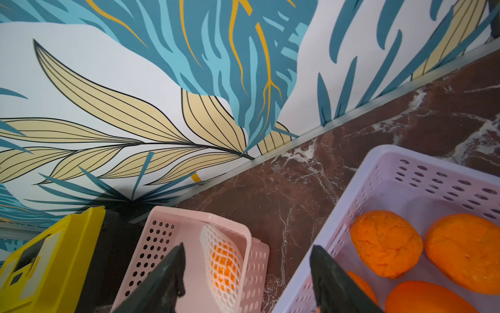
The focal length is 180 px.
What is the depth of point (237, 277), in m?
0.248
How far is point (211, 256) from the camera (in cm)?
26.7
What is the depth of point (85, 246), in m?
0.323
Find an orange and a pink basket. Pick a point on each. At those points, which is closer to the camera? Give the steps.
Orange: at (386, 239), depth: about 17.6 cm
Pink basket: at (172, 226), depth: about 40.8 cm
Compare the depths: 17.6 < 40.8
Closer to the camera: orange
